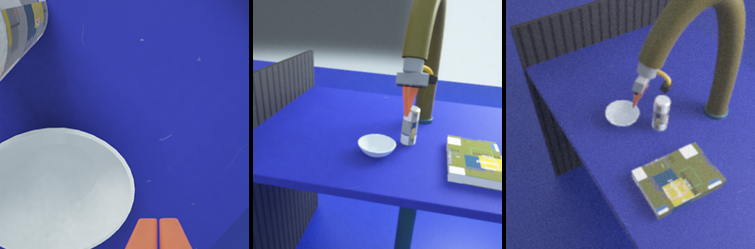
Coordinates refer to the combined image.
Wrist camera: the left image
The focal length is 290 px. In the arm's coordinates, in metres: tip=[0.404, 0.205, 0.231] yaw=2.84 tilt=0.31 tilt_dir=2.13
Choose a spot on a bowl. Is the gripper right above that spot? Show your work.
Bowl: at (51, 191)
Where the gripper would land: (118, 104)
Error right in the image ≈ -0.065 m
Error up in the image ≈ -0.076 m
Image right, in the arm's axes = (cos(yaw), sin(yaw)) = (cos(2.84), sin(2.84)) = (-0.955, 0.297)
Image up, in the arm's axes = (-sin(yaw), cos(yaw)) = (-0.297, -0.955)
Move = error right * image right + error up * image up = -0.065 * (-0.955, 0.297) + (-0.076) * (-0.297, -0.955) = (0.085, 0.053) m
Target = tip + move = (0.404, 0.205) + (0.085, 0.053) = (0.489, 0.258) m
Length of the move = sqrt(0.085^2 + 0.053^2) = 0.100 m
Lined up (within 0.02 m)? 0.100 >= 0.02, so no
